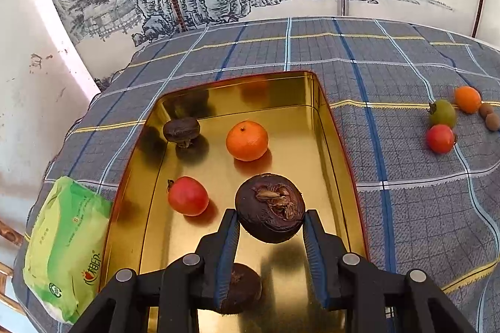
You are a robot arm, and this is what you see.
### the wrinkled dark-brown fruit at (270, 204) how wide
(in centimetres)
3.7

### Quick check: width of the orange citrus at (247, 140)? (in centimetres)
3.8

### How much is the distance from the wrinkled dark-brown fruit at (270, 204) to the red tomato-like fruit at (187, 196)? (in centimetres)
9.2

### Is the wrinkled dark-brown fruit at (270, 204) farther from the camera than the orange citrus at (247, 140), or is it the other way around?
orange citrus

